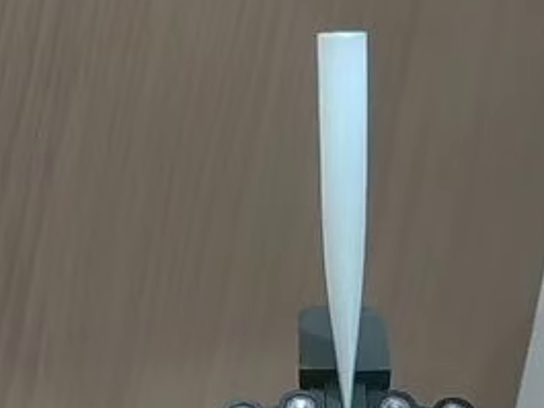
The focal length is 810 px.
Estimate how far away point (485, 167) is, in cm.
61.5
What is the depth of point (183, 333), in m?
0.39
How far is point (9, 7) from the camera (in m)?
0.28
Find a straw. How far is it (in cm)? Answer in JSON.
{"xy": [343, 195], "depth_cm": 15.7}
